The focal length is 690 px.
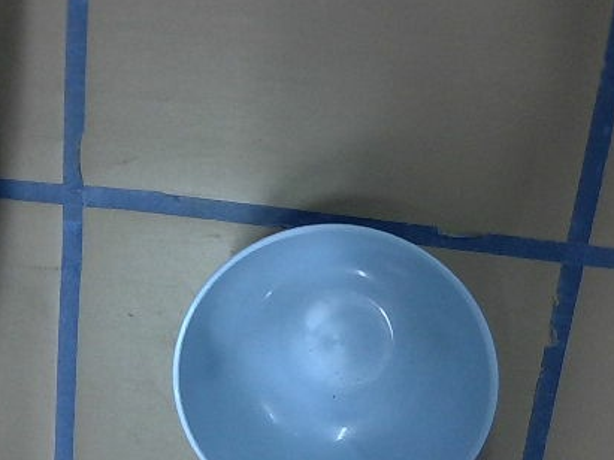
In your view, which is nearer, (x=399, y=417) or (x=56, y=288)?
(x=399, y=417)

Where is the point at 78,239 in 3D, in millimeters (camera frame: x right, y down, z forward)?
(-113, 5, 341)

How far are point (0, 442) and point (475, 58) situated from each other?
0.309m

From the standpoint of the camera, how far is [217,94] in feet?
1.066

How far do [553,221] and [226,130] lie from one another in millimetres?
158

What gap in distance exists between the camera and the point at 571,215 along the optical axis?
0.322 m

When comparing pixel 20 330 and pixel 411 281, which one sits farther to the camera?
pixel 20 330

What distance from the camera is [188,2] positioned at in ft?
1.048

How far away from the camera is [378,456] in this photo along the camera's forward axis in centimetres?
31.8

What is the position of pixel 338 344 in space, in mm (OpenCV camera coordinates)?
(15, 55, 333)

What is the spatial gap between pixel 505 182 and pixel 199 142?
14.4cm

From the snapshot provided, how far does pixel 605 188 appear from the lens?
31.9cm

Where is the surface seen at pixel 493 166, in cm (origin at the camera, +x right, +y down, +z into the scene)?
(8.6, -2.9, 32.1)

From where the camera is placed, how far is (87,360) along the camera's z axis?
1.153 ft

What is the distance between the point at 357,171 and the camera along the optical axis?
1.071ft

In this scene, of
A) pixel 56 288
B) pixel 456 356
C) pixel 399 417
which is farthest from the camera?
pixel 56 288

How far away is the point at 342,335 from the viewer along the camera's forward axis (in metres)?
0.332

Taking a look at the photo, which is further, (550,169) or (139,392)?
(139,392)

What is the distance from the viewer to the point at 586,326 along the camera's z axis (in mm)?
330

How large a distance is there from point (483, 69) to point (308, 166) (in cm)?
8.9

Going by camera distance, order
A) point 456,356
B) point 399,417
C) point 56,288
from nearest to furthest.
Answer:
point 456,356 < point 399,417 < point 56,288

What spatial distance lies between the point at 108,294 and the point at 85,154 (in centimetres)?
7.0

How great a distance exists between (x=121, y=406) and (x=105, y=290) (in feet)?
0.206
